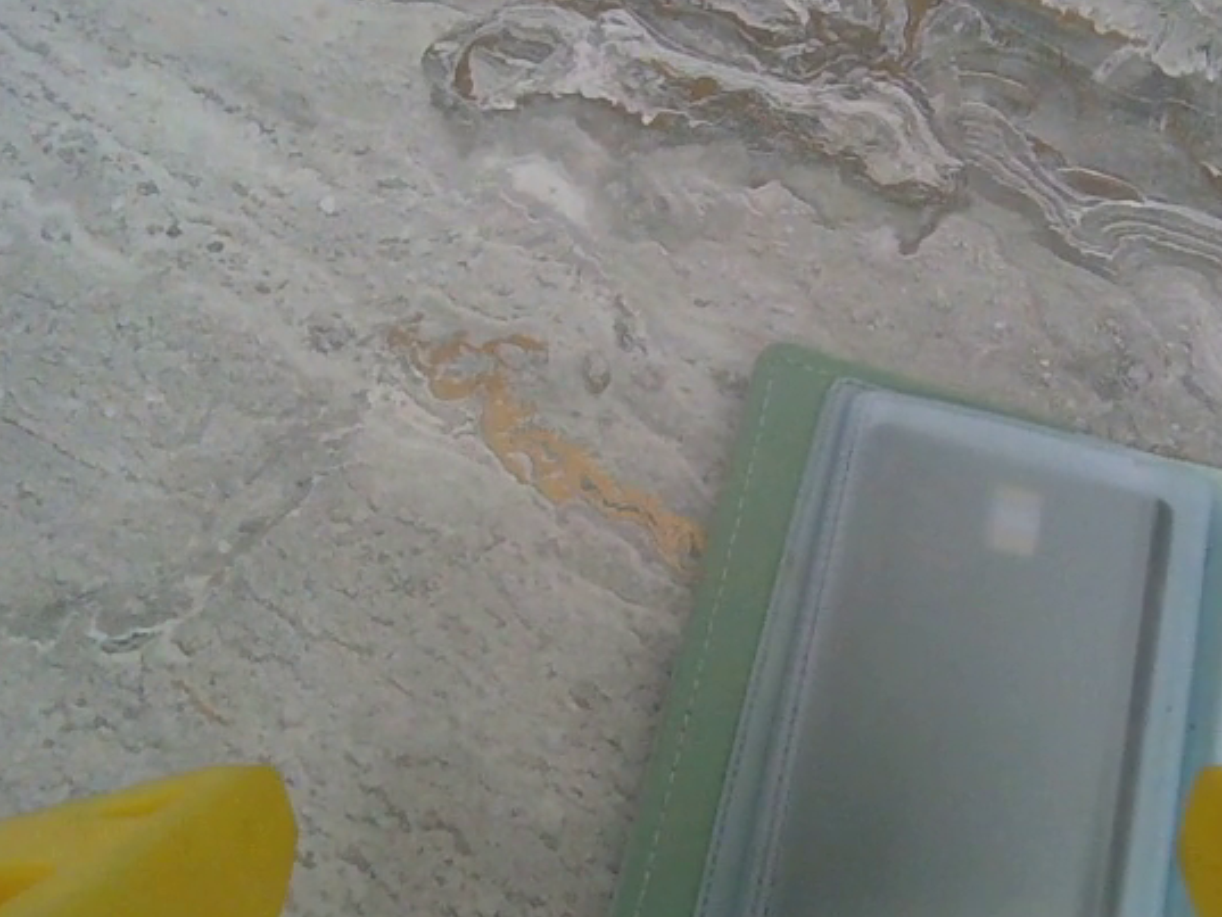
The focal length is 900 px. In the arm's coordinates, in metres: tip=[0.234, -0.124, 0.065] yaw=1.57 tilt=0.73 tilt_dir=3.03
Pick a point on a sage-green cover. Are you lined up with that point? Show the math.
Sage-green cover: at (706, 697)
Where the gripper would land if it went straight down: (705, 788)
Error right in the image ≈ 0.000 m
Error up in the image ≈ 0.015 m
Image right, in the arm's axes = (cos(yaw), sin(yaw)) = (cos(1.57), sin(1.57)) = (0.001, 1.000)
Image up, in the arm's axes = (-sin(yaw), cos(yaw)) = (-1.000, 0.001)
Move = error right * image right + error up * image up = 0.000 * (0.001, 1.000) + 0.015 * (-1.000, 0.001) = (-0.015, 0.000) m
New position = tip + move = (0.234, -0.124) + (-0.015, 0.000) = (0.219, -0.124) m
Length of the move = sqrt((-0.015)^2 + 0.000^2) = 0.015 m
Lined up (within 0.02 m)? 0.015 < 0.02, so yes
